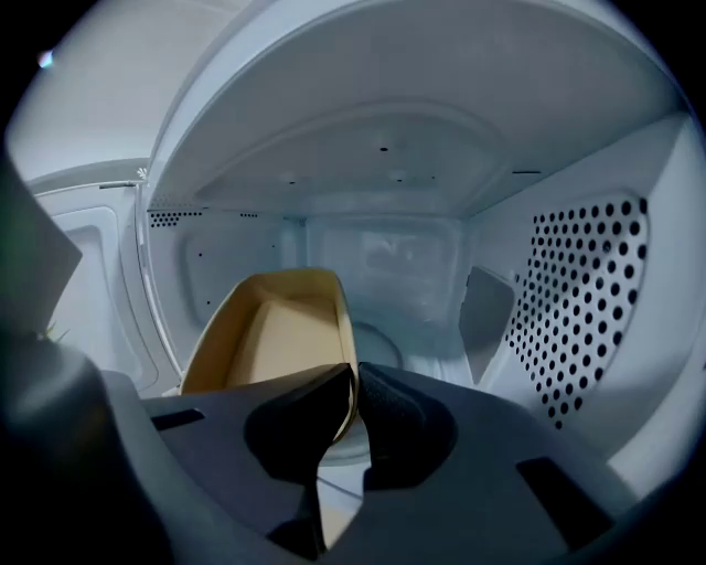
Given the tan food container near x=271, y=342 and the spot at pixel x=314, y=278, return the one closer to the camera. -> tan food container near x=271, y=342
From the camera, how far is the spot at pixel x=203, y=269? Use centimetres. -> 16.5
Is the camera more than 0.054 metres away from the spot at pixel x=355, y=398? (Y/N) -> Y
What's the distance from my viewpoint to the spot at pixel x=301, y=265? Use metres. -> 0.331
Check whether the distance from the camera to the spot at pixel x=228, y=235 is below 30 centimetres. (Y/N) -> Y
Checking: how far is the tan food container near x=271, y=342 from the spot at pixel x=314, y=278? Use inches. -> 3.3
